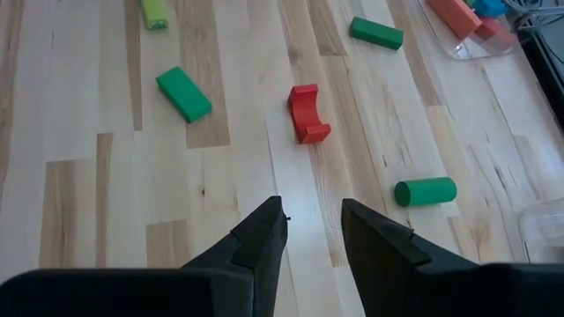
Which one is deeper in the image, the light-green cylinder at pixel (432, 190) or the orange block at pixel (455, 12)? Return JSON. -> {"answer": "orange block"}
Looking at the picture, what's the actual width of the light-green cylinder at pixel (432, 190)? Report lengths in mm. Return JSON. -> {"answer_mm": 27}
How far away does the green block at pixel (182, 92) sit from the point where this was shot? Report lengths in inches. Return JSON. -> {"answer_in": 12.2}
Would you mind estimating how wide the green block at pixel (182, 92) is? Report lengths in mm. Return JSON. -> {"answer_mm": 31}
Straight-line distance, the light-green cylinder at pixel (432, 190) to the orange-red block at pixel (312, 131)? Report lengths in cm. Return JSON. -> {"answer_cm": 14.8}
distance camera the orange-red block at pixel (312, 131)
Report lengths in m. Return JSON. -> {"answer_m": 0.307}
